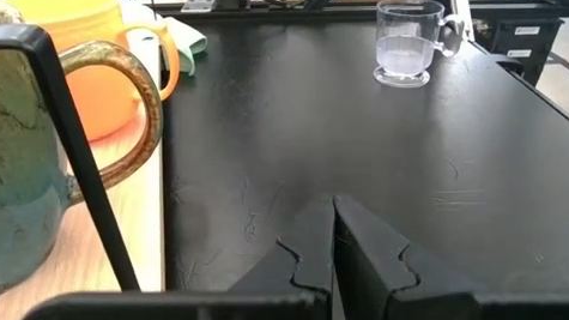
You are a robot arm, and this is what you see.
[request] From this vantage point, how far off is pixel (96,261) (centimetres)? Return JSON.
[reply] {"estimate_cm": 19.8}
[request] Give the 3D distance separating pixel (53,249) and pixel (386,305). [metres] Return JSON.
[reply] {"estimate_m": 0.198}
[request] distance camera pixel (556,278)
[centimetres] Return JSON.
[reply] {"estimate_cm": 24.1}
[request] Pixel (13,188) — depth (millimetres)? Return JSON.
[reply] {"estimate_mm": 155}
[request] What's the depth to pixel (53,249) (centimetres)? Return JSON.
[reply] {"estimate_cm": 20.5}
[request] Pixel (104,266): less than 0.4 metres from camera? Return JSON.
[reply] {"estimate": true}
